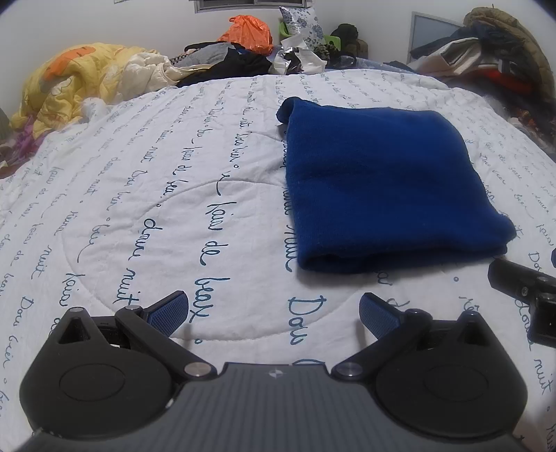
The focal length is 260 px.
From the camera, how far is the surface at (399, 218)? 183 millimetres
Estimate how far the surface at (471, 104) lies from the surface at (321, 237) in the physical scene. 785 millimetres
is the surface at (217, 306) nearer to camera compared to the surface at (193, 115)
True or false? true
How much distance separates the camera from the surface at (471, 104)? 544 millimetres
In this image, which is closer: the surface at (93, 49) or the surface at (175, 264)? the surface at (175, 264)
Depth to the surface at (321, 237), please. 173 millimetres
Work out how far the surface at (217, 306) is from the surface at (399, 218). 149 millimetres
